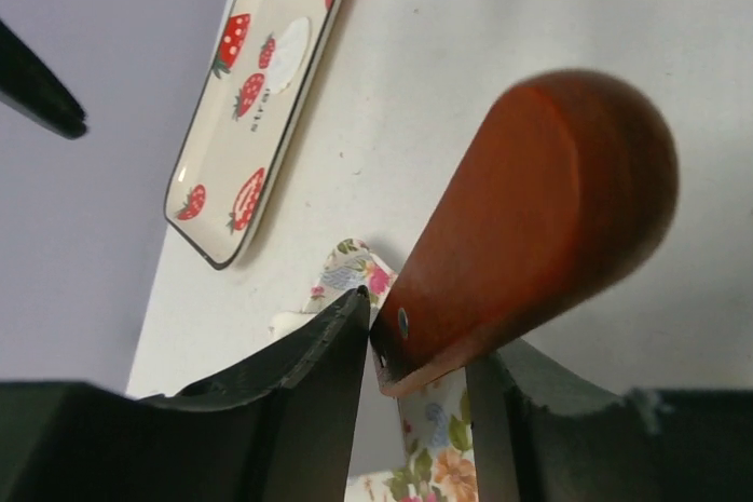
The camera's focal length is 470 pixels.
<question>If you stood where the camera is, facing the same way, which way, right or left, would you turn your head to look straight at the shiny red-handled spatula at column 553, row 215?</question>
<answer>right</answer>
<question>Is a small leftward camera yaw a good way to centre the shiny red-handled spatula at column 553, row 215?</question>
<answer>no</answer>
